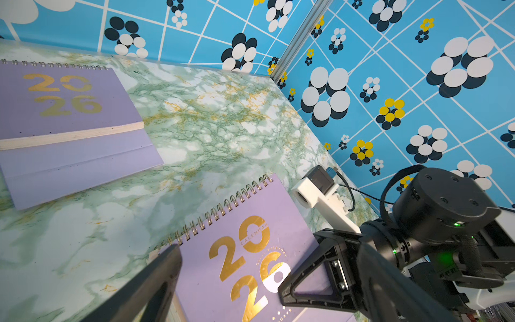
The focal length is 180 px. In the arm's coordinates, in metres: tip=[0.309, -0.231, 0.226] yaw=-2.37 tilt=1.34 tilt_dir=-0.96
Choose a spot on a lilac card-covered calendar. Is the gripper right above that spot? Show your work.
Lilac card-covered calendar: pixel (242, 251)
Going straight down, the gripper lands at: (187, 302)
Error right in the image ≈ 0.037 m
Error up in the image ≈ 0.039 m
Image right, in the arm's axes = (cos(yaw), sin(yaw)) = (cos(-2.37), sin(-2.37)) = (-0.717, -0.697)
Image up, in the arm's axes = (-sin(yaw), cos(yaw)) = (0.697, -0.717)
Move = error right * image right + error up * image up = 0.037 * (-0.717, -0.697) + 0.039 * (0.697, -0.717) = (0.001, -0.054) m
Target = tip + move = (0.309, -0.231) + (0.001, -0.054) = (0.310, -0.285) m
Length of the move = sqrt(0.001^2 + (-0.054)^2) = 0.054 m
Lined up (within 0.02 m)? 0.054 >= 0.02, so no
